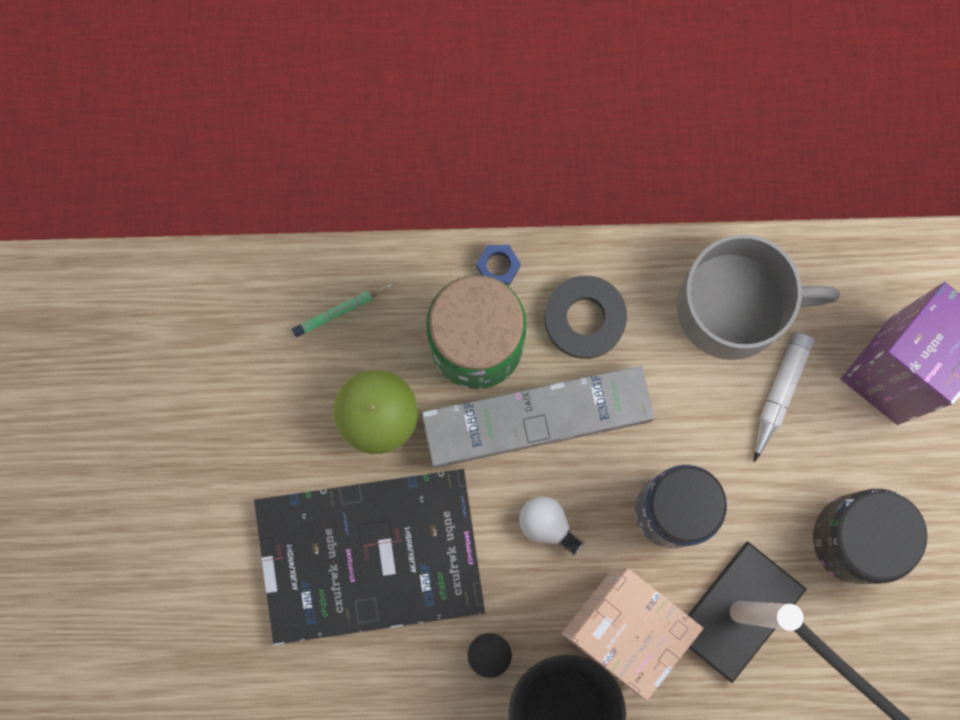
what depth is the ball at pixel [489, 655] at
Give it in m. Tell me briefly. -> Approximately 1.56 metres.
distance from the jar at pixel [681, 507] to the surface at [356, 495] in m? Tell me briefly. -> Estimated: 0.28 metres.
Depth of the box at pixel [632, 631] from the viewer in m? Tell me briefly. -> Roughly 1.42 metres.
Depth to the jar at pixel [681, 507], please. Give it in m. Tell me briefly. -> Looks like 1.48 metres.
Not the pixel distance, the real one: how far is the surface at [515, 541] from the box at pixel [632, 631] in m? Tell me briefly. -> 0.21 metres
